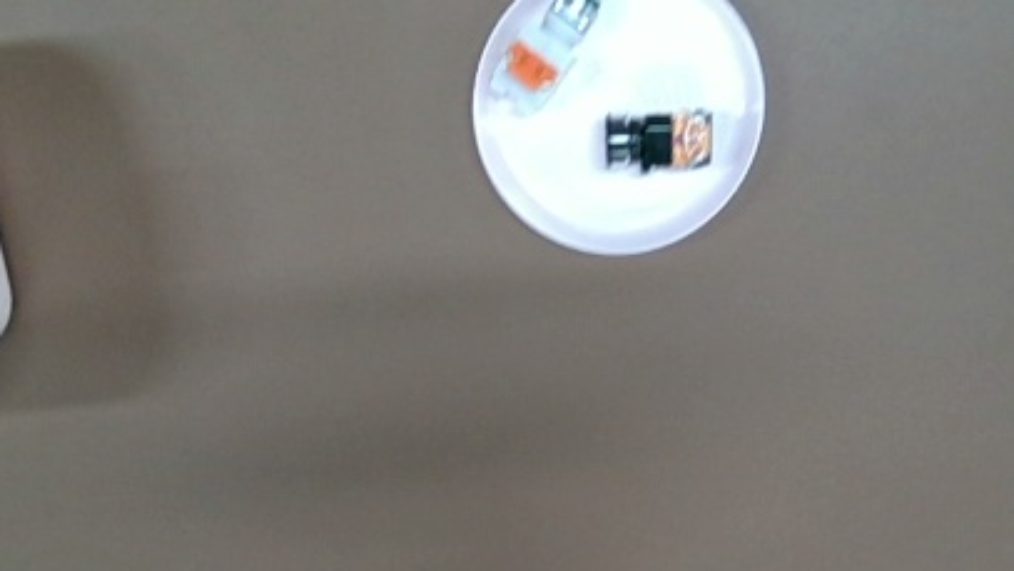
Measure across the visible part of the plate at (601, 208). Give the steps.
Real span ≈ 18.6 cm
Edges: (472, 104), (763, 104)
Apparent span = 763 - 472 = 291 px
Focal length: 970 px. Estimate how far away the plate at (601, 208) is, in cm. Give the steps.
Depth = focal length · real span / apparent span = 970 · 18.6 / 291 = 62.0 cm
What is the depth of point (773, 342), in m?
0.655
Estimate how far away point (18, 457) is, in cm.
73.3
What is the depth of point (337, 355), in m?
0.688
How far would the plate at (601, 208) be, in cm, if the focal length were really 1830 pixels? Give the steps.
Depth = focal length · real span / apparent span = 1830 · 18.6 / 291 = 117.0 cm
